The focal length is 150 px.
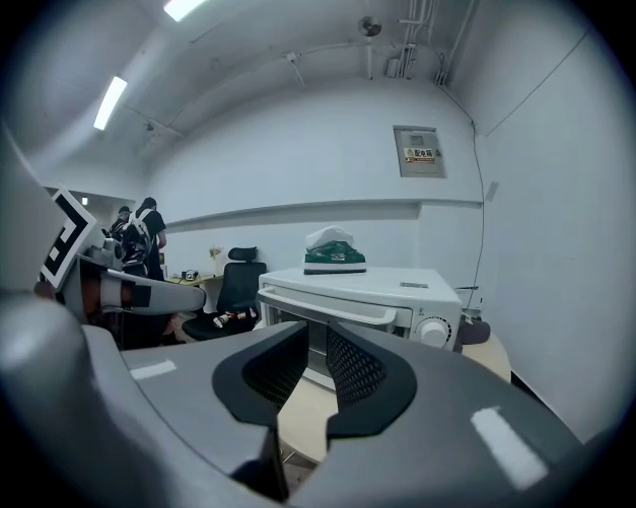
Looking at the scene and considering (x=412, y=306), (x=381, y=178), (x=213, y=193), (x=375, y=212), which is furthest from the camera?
(x=213, y=193)

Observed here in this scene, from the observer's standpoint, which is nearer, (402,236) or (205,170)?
(402,236)

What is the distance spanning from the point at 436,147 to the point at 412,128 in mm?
292

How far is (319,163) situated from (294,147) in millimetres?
326

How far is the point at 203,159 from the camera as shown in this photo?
1610 mm

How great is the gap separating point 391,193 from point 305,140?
94.9 cm

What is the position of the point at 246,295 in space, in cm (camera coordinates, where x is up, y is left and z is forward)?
(-40.8, 69.2, 139.6)

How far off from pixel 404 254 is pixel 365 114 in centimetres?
140.4

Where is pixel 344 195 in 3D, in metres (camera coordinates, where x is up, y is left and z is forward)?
(0.501, -0.224, 1.236)

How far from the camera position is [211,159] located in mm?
1566

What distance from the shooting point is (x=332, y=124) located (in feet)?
3.948

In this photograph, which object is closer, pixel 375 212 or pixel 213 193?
pixel 375 212

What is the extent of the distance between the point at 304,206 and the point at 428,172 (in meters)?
1.180

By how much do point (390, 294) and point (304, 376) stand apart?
0.311 meters

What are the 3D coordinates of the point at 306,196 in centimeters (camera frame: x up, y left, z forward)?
(51.6, 10.1, 130.9)

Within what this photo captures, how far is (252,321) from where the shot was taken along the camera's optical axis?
120.0cm

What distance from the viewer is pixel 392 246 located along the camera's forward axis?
128.2cm

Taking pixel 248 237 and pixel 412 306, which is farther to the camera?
pixel 248 237

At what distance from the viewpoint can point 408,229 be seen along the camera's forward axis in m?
1.235

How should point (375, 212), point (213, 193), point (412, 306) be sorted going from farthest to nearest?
point (213, 193), point (375, 212), point (412, 306)

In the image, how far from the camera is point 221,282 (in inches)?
63.88

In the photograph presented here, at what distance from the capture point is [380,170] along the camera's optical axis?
1.151 m

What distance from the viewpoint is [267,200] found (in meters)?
1.402
